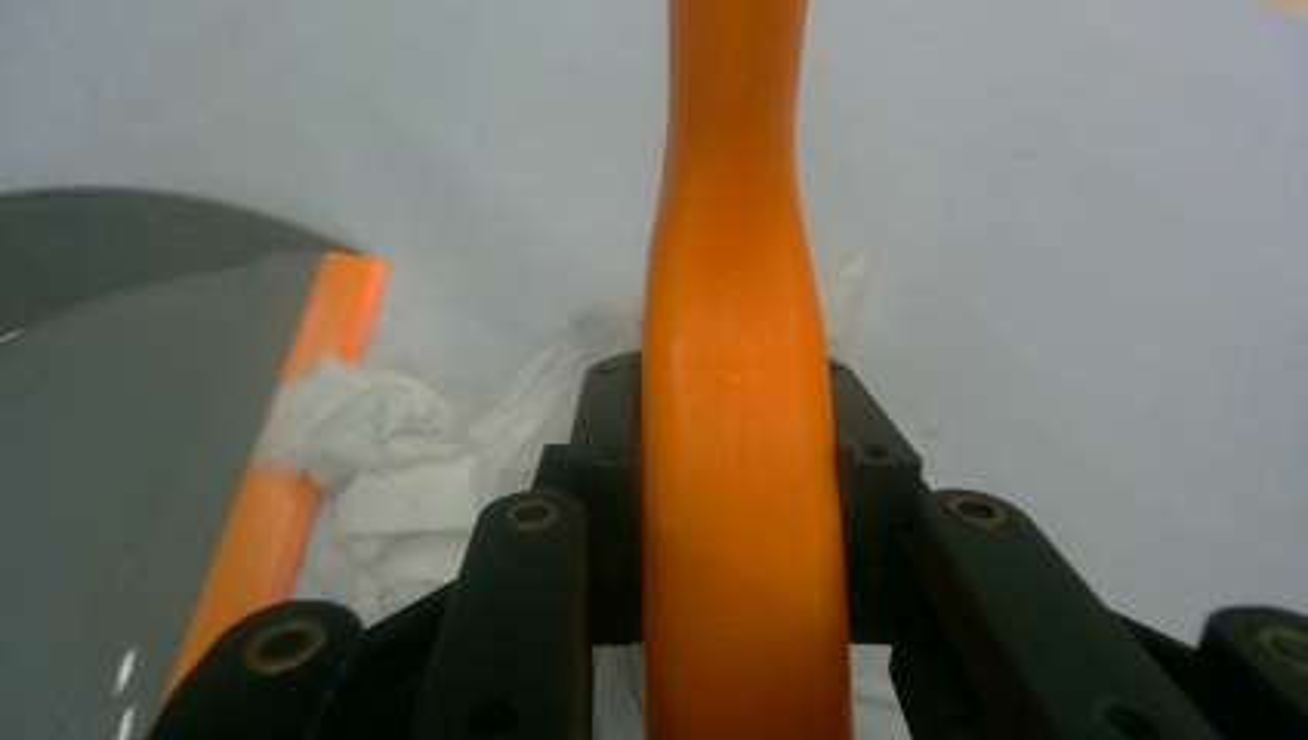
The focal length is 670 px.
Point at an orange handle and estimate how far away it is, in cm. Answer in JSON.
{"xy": [748, 633], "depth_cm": 7.1}
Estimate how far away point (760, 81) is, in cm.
8.9
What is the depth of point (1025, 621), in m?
0.055
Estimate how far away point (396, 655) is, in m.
0.063
